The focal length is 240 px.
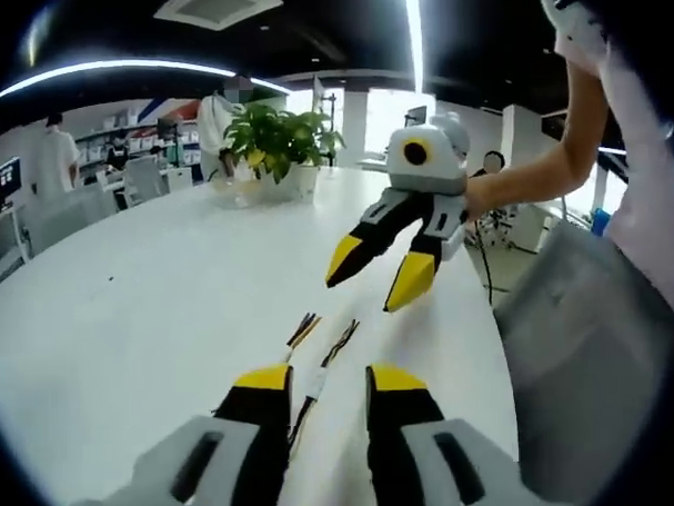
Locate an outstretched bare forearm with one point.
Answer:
[530, 185]

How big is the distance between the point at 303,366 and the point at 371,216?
153 mm

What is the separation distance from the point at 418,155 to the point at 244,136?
2.023ft

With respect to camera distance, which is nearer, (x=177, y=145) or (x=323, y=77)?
(x=177, y=145)

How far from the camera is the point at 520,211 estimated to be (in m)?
2.729

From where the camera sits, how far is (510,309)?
0.251 m

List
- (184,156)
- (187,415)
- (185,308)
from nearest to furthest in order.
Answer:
(187,415) < (185,308) < (184,156)

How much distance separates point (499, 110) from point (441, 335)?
573.6 cm

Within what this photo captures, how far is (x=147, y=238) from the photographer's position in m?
0.423

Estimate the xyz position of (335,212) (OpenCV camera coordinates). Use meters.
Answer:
(-0.003, -0.111, 0.644)

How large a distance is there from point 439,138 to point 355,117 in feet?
17.868

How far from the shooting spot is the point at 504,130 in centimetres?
344.3

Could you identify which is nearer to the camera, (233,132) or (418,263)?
(418,263)

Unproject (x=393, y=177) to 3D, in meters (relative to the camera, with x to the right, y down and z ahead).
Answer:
(0.059, -0.078, 0.229)

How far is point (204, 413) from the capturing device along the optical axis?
0.440 feet

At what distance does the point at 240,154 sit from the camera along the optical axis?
0.669m

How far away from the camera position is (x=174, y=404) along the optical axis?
132 millimetres

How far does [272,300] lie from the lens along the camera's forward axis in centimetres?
28.3
